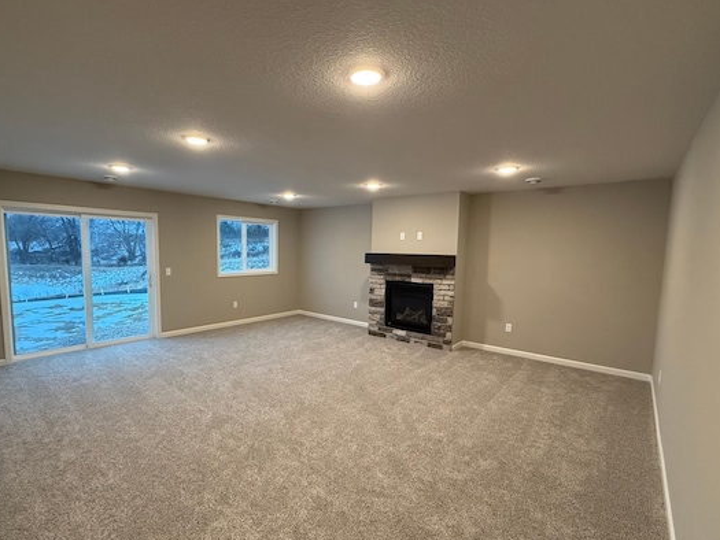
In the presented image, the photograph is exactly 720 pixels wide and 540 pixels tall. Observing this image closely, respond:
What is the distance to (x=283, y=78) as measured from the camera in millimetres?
1837

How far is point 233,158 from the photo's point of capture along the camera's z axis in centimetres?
345

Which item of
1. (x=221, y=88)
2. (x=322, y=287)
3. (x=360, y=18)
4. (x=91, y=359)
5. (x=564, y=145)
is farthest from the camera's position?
(x=322, y=287)

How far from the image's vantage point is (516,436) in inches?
118

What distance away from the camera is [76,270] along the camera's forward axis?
4.76 metres

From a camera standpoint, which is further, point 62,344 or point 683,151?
point 62,344

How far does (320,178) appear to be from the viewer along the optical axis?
4.46m

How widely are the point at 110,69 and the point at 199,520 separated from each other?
242 cm

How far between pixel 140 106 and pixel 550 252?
192 inches

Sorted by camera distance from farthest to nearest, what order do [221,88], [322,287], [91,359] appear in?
[322,287] > [91,359] > [221,88]

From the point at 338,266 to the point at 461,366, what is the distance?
3.34 m

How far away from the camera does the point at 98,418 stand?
2914 mm

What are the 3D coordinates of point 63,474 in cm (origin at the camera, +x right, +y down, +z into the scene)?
(-196, 136, 218)

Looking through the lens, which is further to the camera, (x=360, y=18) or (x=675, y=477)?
(x=675, y=477)

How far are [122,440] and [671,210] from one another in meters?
5.68

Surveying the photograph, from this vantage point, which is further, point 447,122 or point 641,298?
point 641,298

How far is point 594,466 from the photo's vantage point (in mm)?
2639

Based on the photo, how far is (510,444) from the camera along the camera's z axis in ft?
9.40

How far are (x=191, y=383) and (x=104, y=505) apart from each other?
1.85 metres

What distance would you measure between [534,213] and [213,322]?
5.49 m

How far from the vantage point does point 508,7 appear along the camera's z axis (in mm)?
1327

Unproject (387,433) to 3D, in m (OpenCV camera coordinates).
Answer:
(0.21, 1.35, 2.92)

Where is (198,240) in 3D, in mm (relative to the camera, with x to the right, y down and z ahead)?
(-2834, -501, 6065)
